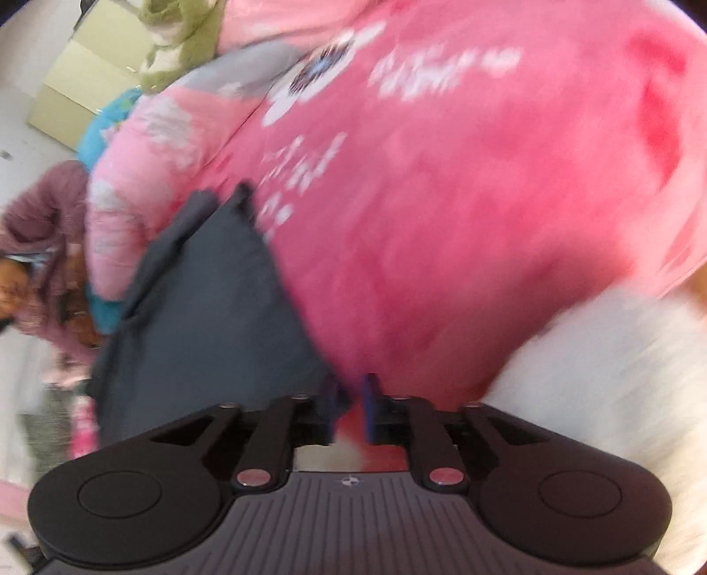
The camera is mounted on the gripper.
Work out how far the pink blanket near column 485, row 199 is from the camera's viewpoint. roughly 5.5 in
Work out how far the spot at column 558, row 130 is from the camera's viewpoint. roughly 4.8 in
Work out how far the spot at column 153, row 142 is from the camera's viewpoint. roughly 18.8 in
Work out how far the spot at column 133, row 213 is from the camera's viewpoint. roughly 21.3 in
